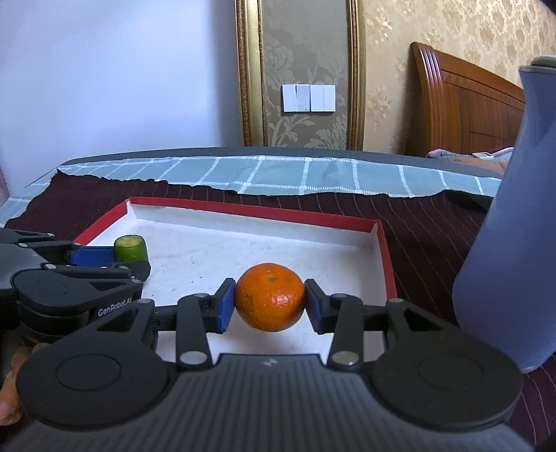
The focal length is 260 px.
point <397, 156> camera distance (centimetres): 50.7
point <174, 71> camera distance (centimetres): 74.4
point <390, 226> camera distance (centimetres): 29.5
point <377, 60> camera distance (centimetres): 74.3
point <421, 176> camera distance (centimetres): 41.8
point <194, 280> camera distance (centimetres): 23.4
